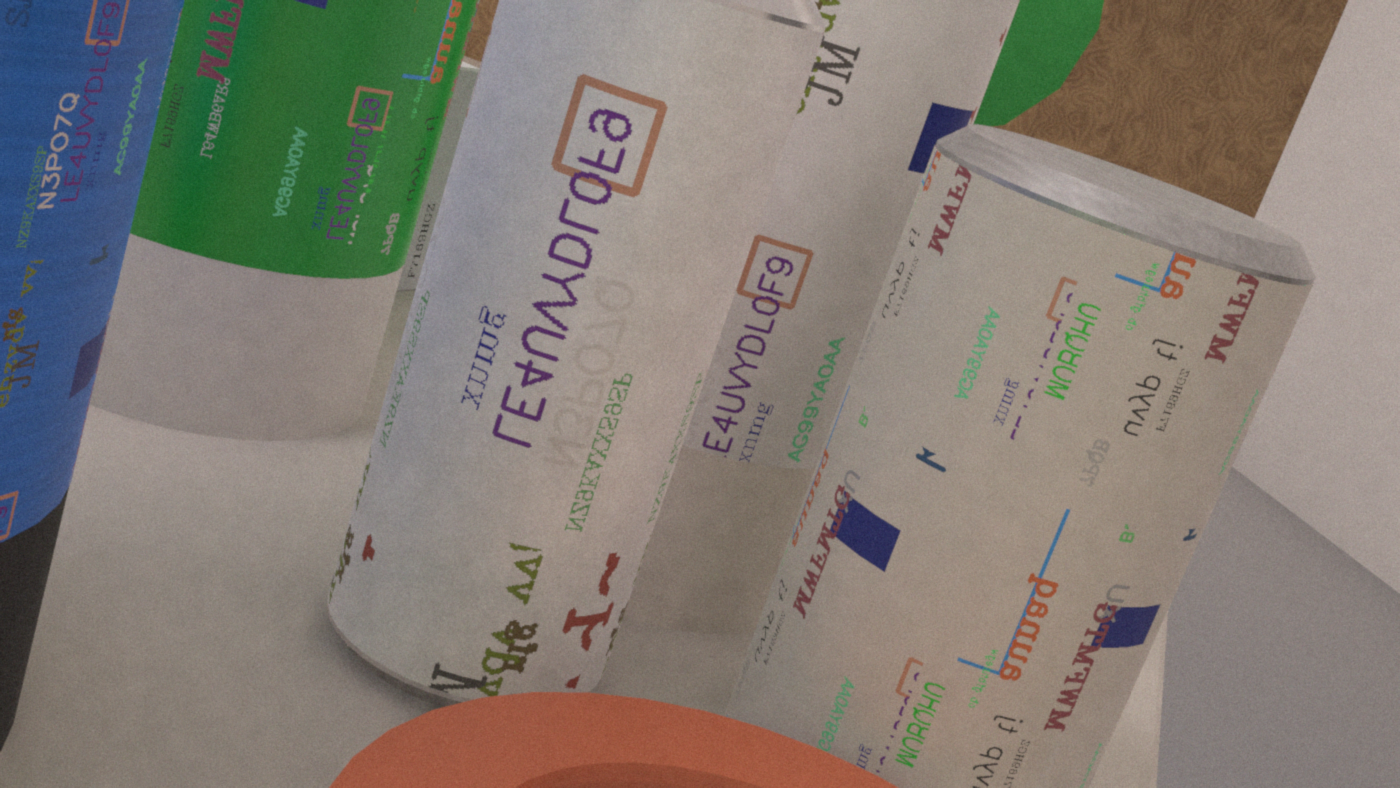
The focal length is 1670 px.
Tell me the distance between the camera and point 1357,589. Use cm. Leave out the unit. Answer: 351.7
how far away is point 1357,589 from the can located at 1018,467
Use cm. Leave out the unit. Answer: 354.0
Depth estimate for the can located at 1018,467, please. Use cm. Leave out the unit. Answer: 26.1
